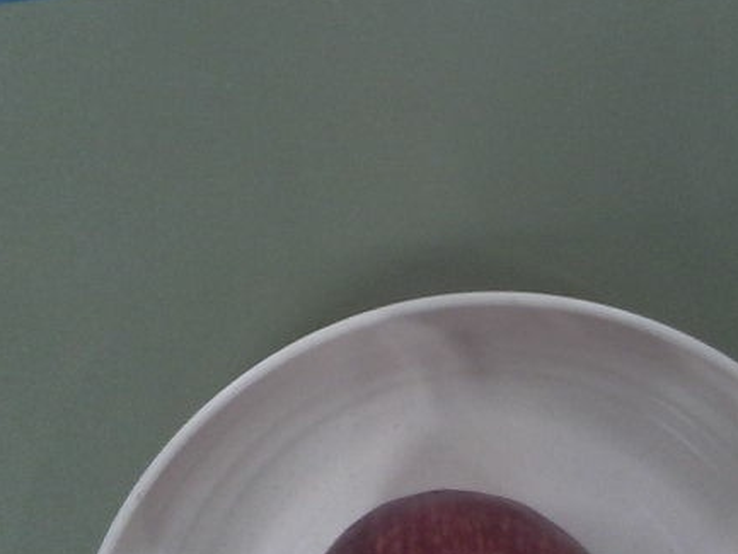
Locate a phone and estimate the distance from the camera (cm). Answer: The camera can't see the phone from here.
